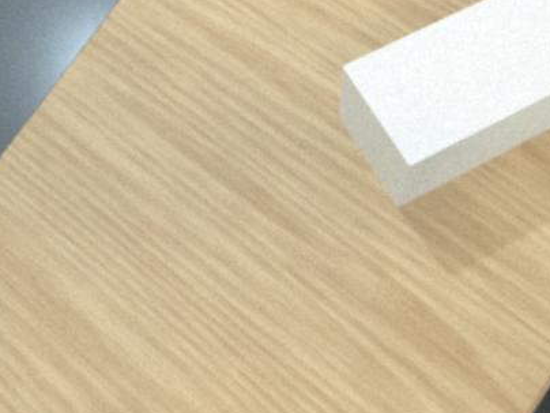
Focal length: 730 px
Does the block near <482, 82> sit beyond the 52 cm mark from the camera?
No.
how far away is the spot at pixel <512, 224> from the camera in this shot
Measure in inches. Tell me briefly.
The spot at pixel <512, 224> sits 9.7 in from the camera.
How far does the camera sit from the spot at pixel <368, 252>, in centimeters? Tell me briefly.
From the lens, the spot at pixel <368, 252> is about 24.4 cm away.
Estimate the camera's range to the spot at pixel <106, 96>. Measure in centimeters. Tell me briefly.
The range from the camera to the spot at pixel <106, 96> is 27.0 cm.
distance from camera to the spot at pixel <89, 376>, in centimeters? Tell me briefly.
From where the picture was taken, the spot at pixel <89, 376> is about 23.2 cm away.
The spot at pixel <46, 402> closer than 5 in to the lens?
No.
